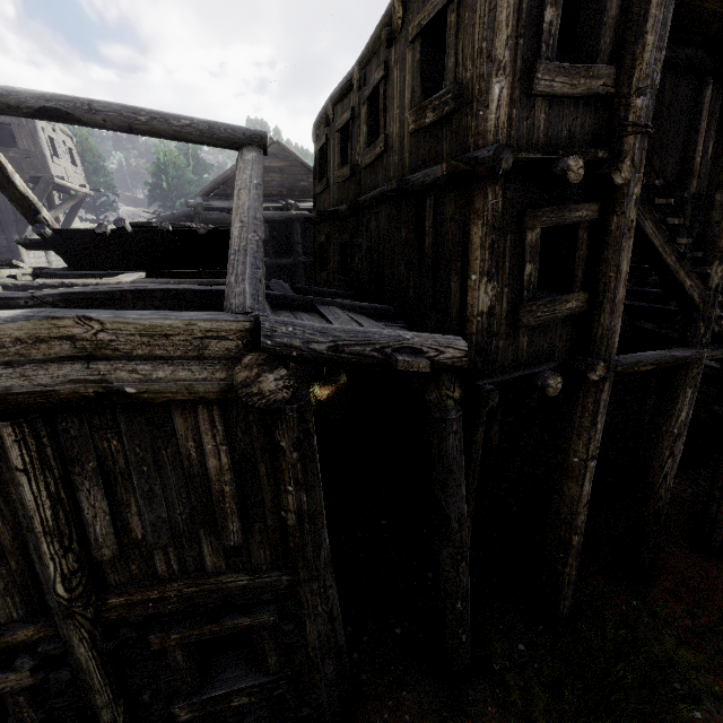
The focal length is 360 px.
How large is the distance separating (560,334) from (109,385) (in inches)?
229

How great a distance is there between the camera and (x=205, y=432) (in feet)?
12.0

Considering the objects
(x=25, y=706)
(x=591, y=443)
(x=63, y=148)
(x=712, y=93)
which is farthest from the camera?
(x=63, y=148)

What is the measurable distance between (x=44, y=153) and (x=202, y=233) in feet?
46.9

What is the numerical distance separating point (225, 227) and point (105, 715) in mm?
9441

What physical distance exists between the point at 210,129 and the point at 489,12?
16.4ft

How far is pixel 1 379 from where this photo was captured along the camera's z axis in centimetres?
305

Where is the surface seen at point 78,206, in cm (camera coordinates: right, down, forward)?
(-1661, -912, 2122)

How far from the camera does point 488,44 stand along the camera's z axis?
13.4 ft

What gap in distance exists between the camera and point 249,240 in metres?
4.73

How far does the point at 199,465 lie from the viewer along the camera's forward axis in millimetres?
3783

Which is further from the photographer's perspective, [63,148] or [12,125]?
[63,148]

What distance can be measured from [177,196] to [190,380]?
3735 cm

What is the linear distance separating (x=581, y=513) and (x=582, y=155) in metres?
5.61

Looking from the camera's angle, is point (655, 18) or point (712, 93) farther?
point (712, 93)

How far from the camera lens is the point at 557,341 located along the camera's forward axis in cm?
551

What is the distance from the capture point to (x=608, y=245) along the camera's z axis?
5188mm

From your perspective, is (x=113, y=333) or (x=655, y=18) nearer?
(x=113, y=333)

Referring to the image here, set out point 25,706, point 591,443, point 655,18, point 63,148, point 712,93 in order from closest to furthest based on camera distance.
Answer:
point 25,706, point 655,18, point 591,443, point 712,93, point 63,148

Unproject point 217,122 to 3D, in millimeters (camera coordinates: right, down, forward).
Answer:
(-2672, -4433, 6707)

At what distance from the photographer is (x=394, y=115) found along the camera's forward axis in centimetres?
637

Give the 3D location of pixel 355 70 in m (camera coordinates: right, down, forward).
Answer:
(-0.13, -6.22, 7.73)

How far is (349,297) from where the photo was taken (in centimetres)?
833
